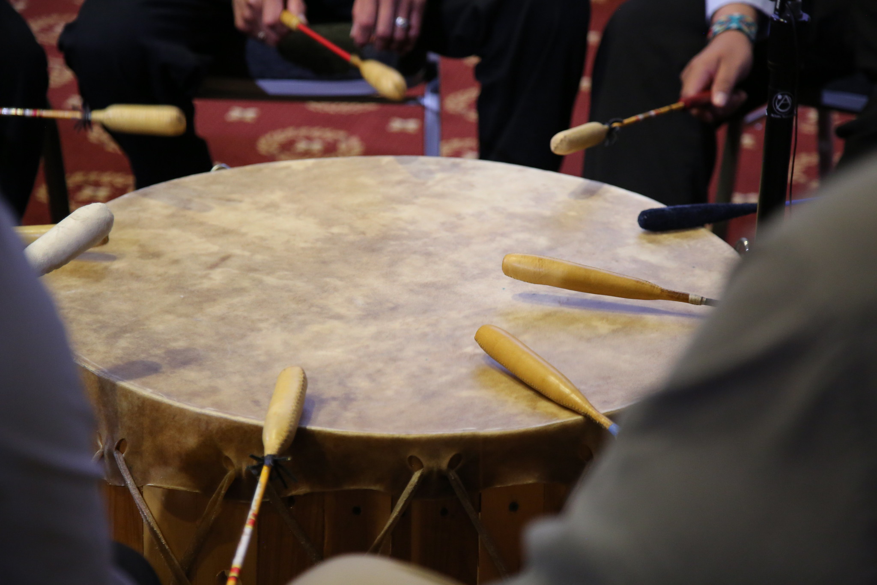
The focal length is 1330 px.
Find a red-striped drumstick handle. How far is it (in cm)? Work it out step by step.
Location: (365, 66)
Endpoints: (281, 13), (404, 93)
Size in pixels = sqrt((404 - 281)^2 + (93 - 13)^2) = 147 px
Actual size ≈ 21.7 cm
Distance = focal length * actual size / size in pixels = 1330 * 21.7 / 147 = 196.3 cm
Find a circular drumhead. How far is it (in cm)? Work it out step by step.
Location: (378, 294)
Endpoints: (52, 289), (720, 289)
Size in pixels = 720 - 52 = 668 px
Actual size ≈ 70.3 cm
Distance = focal length * actual size / size in pixels = 1330 * 70.3 / 668 = 140.0 cm
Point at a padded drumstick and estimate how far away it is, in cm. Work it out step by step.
Location: (590, 280)
Endpoints: (502, 262), (717, 303)
Size in pixels = sqrt((717 - 502)^2 + (303 - 262)^2) = 219 px
Actual size ≈ 22.3 cm
Distance = focal length * actual size / size in pixels = 1330 * 22.3 / 219 = 135.4 cm
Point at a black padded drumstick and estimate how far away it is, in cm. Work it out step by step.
Location: (695, 215)
Endpoints: (636, 222), (812, 197)
Size in pixels = sqrt((812 - 636)^2 + (222 - 197)^2) = 178 px
Actual size ≈ 20.5 cm
Distance = focal length * actual size / size in pixels = 1330 * 20.5 / 178 = 153.2 cm
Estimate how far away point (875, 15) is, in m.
2.015
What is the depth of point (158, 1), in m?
2.231
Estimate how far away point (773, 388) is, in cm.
78.4
